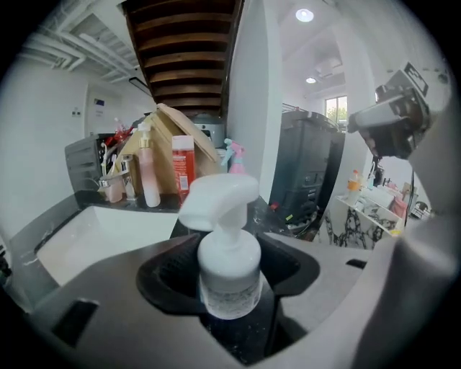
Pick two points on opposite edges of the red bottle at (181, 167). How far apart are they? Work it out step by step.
Real size ≈ 5.4 cm
Endpoints: (174, 168), (194, 167)
Size in pixels = √((194 - 174)² + (168 - 167)²) = 20 px
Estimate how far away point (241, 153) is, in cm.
33.3
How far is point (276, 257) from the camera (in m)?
0.064
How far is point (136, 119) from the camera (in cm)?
246.6
